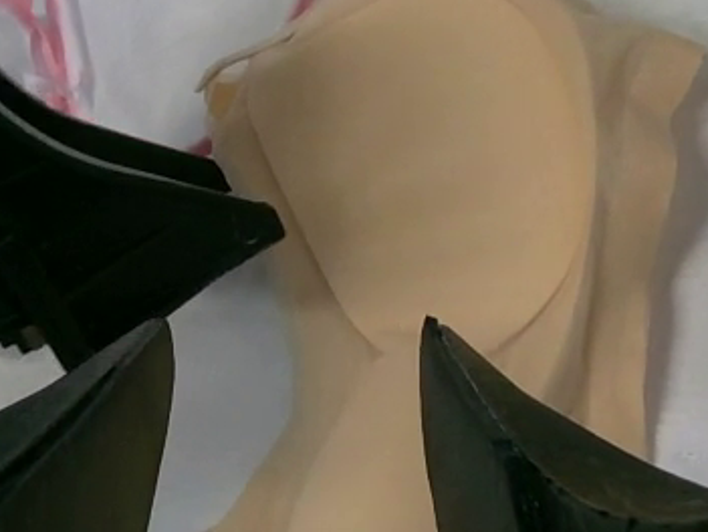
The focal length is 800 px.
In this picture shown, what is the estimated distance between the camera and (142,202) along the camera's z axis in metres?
0.239

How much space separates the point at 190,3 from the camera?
1.244 ft

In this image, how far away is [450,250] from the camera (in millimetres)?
273

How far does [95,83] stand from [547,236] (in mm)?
248

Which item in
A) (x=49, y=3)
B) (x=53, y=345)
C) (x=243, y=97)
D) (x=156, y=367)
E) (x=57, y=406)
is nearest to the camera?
(x=57, y=406)

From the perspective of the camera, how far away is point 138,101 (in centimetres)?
38.5

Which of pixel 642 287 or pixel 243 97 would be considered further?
pixel 243 97

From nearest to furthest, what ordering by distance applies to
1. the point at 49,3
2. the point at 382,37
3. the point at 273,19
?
the point at 382,37
the point at 273,19
the point at 49,3

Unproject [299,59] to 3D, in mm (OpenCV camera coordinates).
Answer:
(-21, -78, 298)

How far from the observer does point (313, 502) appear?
0.315 meters

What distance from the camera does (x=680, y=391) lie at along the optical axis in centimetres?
24.5

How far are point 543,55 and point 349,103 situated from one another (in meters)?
0.074

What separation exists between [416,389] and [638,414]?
7.8 cm

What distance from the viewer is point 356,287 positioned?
0.295 meters

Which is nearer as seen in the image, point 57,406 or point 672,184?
point 57,406

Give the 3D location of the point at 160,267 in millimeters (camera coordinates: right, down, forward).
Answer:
(-62, 0, 250)

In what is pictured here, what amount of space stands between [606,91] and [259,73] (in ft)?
0.436

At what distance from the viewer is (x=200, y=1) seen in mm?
376

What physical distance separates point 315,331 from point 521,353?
87 mm

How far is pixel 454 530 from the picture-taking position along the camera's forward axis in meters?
0.109

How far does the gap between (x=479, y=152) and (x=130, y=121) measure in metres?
0.194

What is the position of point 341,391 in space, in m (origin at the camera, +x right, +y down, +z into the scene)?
(-0.005, 0.049, 0.311)
